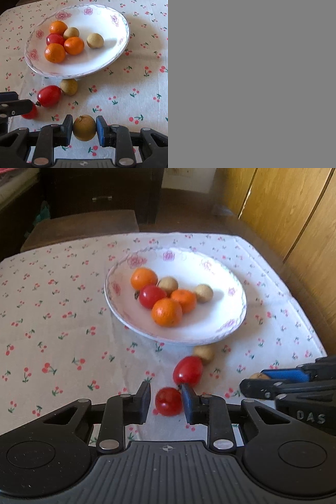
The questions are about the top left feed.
(1) Can you tell how far the white flowered plate seen at (113, 58) is from the camera? [cm] No need to be exact.
Solution: 19cm
(2) Is the brown longan seen at (84, 127) out past 20cm from the camera?
Solution: Nope
(3) Tell me how far it is between the oval tomato seen at (49, 95) and the brown longan seen at (84, 127). [cm] No need to be exact.
Solution: 9cm
